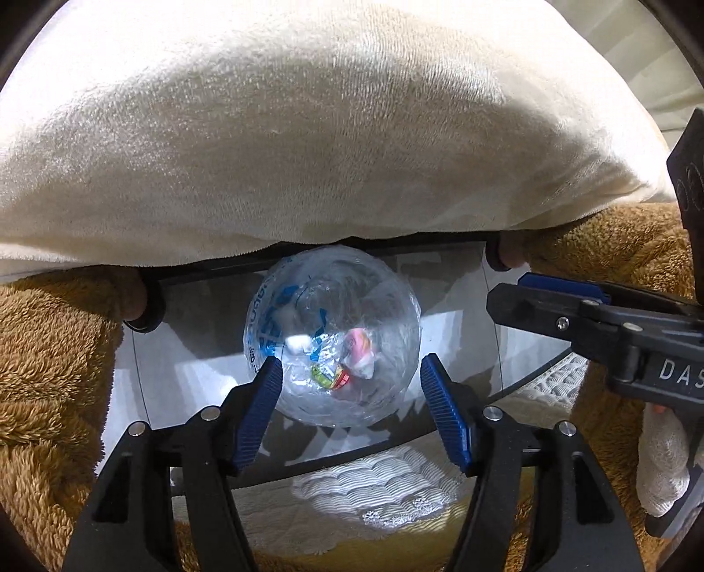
Question: If I'm looking through this camera, how far away is the green-and-red wrapper at (x=328, y=375)? (Unit: cm) Use a full sentence.
Answer: The estimated depth of the green-and-red wrapper at (x=328, y=375) from the camera is 46.0 centimeters.

Question: For this image, is the white textured mat at (x=374, y=489) less than 20 centimeters away from the camera? Return a boolean.
Answer: false

Question: In this image, which is closer: the pink-and-white wrapper at (x=359, y=352) or the big cream fleece cloth at (x=307, y=131)? Use a full sentence.
Answer: For the pink-and-white wrapper at (x=359, y=352) versus the big cream fleece cloth at (x=307, y=131), closer to the camera is the big cream fleece cloth.

Question: Estimate the camera's range to the small white wad at (x=297, y=343). (Unit: cm) Use a full sentence.
Answer: Seen from the camera, the small white wad at (x=297, y=343) lies at a depth of 46.4 centimeters.

Question: Please verify whether the lens is less than 20 centimeters from the spot at (x=291, y=404). Return a boolean.
Answer: false

Question: Can you tell how far the spot at (x=126, y=313) is from the camera? (Unit: cm) Use a full sentence.
Answer: The z-distance from the camera to the spot at (x=126, y=313) is 27.8 centimeters.

Question: Camera distance of the spot at (x=232, y=357)? (Unit: cm) Tell me briefly.
Answer: The spot at (x=232, y=357) sits 45.1 centimeters from the camera.

Question: Is the spot at (x=457, y=369) or is the spot at (x=434, y=367) the farther one from the camera? Use a full sentence.
Answer: Of the spot at (x=457, y=369) and the spot at (x=434, y=367), the one sitting further away is the spot at (x=457, y=369).

